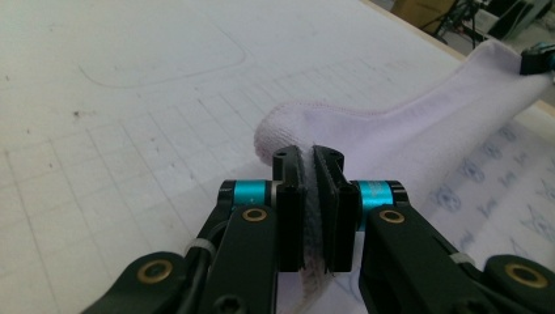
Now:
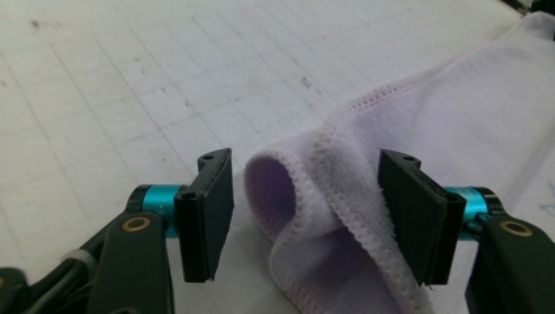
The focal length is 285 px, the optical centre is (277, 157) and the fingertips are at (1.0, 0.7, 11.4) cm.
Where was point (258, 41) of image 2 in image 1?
[253, 117]
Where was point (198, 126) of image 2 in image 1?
[200, 196]
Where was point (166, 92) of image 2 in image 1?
[175, 166]
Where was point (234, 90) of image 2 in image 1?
[231, 163]
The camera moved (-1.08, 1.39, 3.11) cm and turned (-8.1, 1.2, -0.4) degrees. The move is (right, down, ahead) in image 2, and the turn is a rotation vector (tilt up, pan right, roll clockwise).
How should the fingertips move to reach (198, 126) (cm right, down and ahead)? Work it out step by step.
In image 1: (200, 196)
Lens distortion: small
With the camera's turn undone = (200, 196) rotated by (8.1, -1.2, 0.4) degrees = (194, 155)
Shift in y = 155 - 126 = 29 px
Pixels from centre = 155 - 157 = -2 px
Depth = (focal length · move down - pixels from centre · move ahead) / shift = (285 · 1.39 - (-2) · 3.11) / 29 = (396.15 - (-6.22)) / 29 = 402.37 / 29 = 13.9 cm
Right of the camera = (x - centre x) · depth / focal length = (198 - 277) · 13.9 / 285 = -3.9 cm
Down from the camera = (y - centre y) · depth / focal length = (126 - 157) · 13.9 / 285 = -1.5 cm
Offset = (right, down, depth) - fingertips = (-3.9, -1.5, 13.9) - (1.0, 0.7, 11.4) = (-4.9, -2.2, 2.5) cm
Between the fingers? no
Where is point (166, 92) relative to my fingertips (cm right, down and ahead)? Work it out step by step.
In image 1: (175, 166)
Lens distortion: small
With the camera's turn undone = (175, 166) rotated by (8.1, -1.2, 0.4) degrees = (168, 125)
Shift in y = 125 - 92 = 33 px
Pixels from centre = 125 - 157 = -32 px
Depth = (focal length · move down - pixels from centre · move ahead) / shift = (285 · 1.39 - (-32) · 3.11) / 33 = (396.15 - (-99.52)) / 33 = 495.67 / 33 = 15.0 cm
Right of the camera = (x - centre x) · depth / focal length = (166 - 277) · 15.0 / 285 = -5.8 cm
Down from the camera = (y - centre y) · depth / focal length = (92 - 157) · 15.0 / 285 = -3.4 cm
Offset = (right, down, depth) - fingertips = (-5.8, -3.4, 15.0) - (1.0, 0.7, 11.4) = (-6.8, -4.1, 3.6) cm
Between the fingers? no
